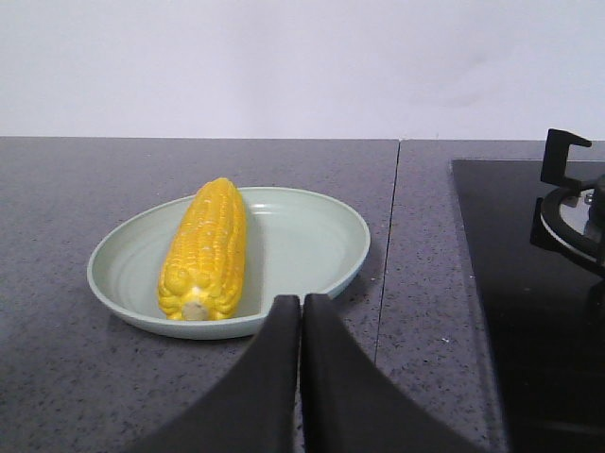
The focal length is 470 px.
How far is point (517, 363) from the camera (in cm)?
24.3
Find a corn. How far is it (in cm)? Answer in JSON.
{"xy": [200, 283], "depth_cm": 26.0}
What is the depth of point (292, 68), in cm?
63.0
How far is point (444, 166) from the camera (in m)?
0.526
